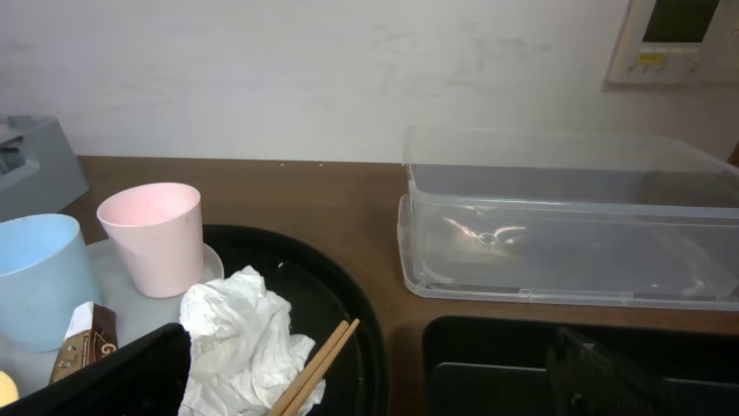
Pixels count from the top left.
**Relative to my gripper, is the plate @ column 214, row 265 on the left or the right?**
left

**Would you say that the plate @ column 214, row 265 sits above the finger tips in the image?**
yes

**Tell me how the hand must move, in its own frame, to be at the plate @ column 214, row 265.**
14.8 cm left; 13.0 cm down; 23.2 cm forward

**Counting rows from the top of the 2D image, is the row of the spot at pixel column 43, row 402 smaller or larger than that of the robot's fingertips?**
larger

